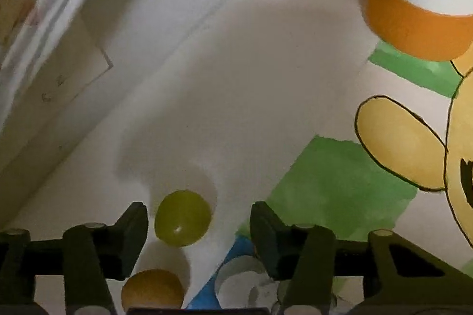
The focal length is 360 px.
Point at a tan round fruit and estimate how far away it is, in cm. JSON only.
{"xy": [155, 286], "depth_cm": 14.2}
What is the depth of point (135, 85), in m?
0.23
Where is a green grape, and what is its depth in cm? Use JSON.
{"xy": [184, 215], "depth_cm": 15.9}
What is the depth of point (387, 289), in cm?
5.8
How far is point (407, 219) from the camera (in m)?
0.15
